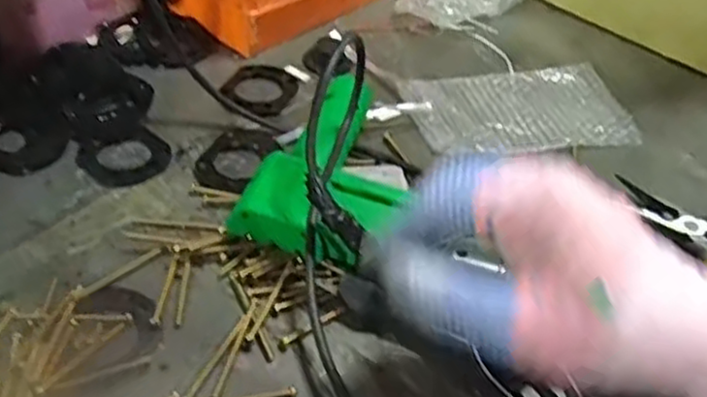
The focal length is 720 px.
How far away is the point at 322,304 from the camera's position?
1.278 feet

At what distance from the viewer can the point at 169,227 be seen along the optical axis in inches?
16.64

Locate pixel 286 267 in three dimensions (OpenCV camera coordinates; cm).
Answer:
(-3.7, 3.9, 40.0)

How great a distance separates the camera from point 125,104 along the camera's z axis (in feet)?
1.629

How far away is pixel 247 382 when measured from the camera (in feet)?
1.167

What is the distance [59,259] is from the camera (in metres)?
0.401

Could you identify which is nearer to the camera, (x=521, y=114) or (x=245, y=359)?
(x=245, y=359)

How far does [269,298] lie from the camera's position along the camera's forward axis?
38.7cm

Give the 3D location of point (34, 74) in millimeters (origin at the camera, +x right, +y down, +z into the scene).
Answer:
(-224, -88, 505)

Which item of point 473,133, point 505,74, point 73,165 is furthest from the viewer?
point 505,74

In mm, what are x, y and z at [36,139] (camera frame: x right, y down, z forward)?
(-209, -39, 473)

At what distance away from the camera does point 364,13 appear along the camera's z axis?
0.616 metres

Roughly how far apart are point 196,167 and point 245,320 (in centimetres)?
12.5

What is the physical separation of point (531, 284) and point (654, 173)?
28.9 cm

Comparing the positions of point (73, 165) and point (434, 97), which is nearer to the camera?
point (73, 165)

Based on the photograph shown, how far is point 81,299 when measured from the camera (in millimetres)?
373

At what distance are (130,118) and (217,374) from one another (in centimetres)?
21.1

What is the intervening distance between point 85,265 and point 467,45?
35.8cm

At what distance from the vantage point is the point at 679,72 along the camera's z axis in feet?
1.939

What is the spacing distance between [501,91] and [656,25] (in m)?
0.160

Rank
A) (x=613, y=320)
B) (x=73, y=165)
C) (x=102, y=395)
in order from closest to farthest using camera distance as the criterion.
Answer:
(x=613, y=320), (x=102, y=395), (x=73, y=165)

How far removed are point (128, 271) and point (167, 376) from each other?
2.63 inches
